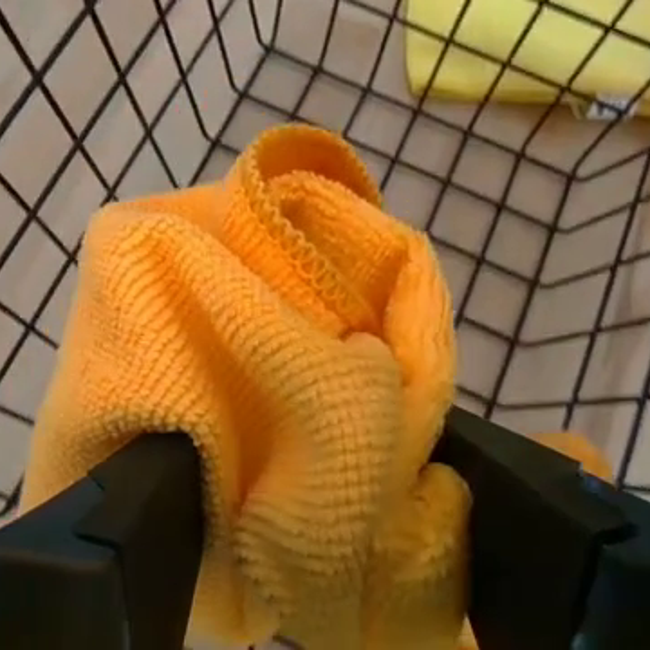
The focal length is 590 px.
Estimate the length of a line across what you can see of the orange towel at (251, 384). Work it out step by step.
Physical size ~ 6.3 cm
Endpoints: (53, 379), (452, 391)
Apparent size = sqrt((452 - 53)**2 + (391 - 379)**2) = 399 px
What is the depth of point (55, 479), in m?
0.096
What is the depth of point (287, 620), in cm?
8.5
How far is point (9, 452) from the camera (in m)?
0.228
